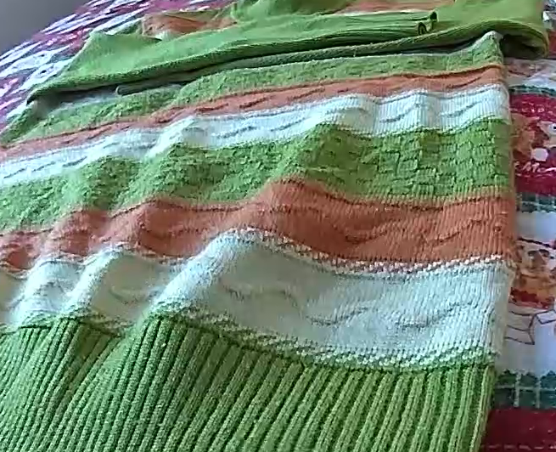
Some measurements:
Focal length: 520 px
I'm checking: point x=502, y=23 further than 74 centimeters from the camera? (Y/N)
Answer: N
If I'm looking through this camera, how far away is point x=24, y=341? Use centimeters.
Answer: 20.4 centimeters
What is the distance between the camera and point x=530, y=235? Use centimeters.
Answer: 18.0 centimeters
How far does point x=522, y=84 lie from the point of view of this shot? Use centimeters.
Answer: 27.5 centimeters
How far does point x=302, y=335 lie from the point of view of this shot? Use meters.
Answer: 0.163 meters
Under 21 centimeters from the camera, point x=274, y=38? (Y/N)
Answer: N
